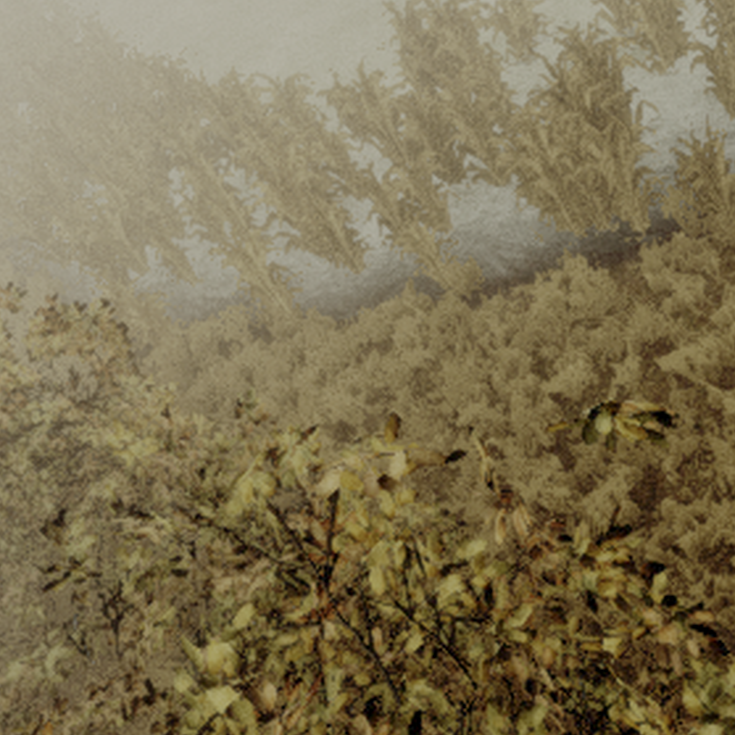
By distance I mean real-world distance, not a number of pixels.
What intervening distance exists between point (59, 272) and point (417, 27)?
818 centimetres

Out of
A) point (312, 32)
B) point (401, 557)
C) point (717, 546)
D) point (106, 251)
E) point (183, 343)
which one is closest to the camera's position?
point (401, 557)

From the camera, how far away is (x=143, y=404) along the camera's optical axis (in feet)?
27.1

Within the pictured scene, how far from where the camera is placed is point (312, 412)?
10.0 metres

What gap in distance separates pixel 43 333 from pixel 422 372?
13.8 feet

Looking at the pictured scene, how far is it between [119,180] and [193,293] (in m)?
2.55

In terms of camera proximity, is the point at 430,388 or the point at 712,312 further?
the point at 430,388

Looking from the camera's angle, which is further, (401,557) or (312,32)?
(312,32)

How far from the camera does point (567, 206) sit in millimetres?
9680

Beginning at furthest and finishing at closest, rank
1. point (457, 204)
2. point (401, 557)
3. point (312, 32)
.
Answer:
point (312, 32) > point (457, 204) > point (401, 557)

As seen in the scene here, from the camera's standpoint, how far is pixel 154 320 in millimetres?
11992

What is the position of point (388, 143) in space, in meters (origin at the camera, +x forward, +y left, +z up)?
(12.27, -0.32, 3.41)

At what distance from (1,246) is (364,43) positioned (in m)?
8.87

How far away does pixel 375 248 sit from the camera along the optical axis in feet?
39.1

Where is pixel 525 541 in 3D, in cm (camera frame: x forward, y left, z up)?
(368, -67, -69)

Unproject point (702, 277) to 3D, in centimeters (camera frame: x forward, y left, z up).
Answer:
(855, -346, 97)

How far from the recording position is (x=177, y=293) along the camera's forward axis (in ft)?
45.0

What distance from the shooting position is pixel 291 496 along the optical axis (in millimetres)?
9563

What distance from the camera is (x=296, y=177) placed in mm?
11301

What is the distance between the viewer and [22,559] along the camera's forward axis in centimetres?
914

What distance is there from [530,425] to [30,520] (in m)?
4.76

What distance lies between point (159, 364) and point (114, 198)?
4005mm

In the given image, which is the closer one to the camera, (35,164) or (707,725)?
(707,725)
